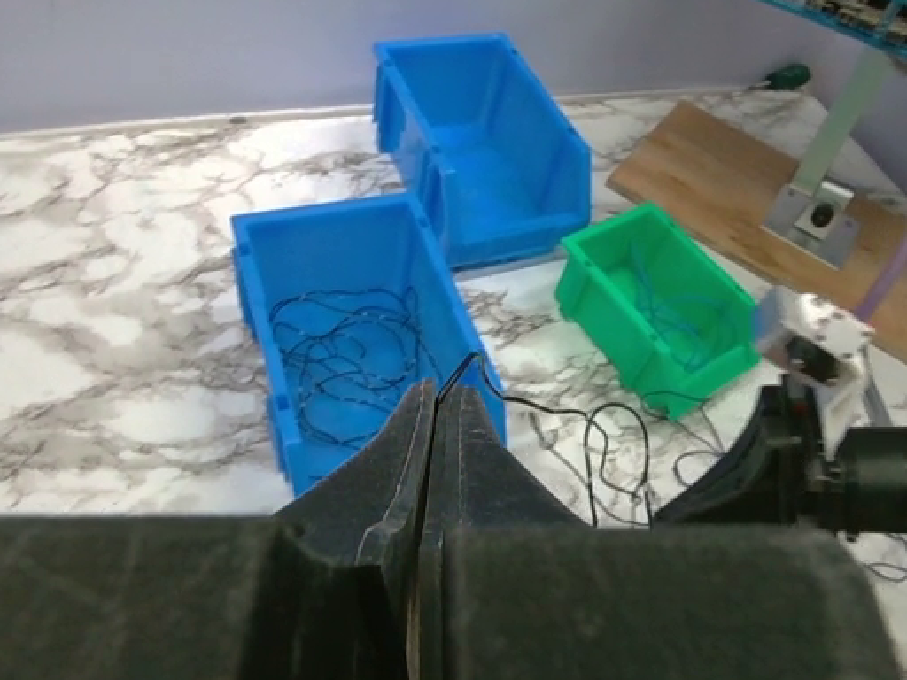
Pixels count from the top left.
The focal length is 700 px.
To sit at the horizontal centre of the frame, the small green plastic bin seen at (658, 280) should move left.
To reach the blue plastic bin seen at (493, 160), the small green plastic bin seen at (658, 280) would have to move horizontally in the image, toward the left.
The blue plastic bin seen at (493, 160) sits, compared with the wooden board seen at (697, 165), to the left in the photo.
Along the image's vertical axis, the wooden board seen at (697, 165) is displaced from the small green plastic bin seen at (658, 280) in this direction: up.
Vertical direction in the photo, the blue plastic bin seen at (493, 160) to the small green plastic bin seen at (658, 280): down.
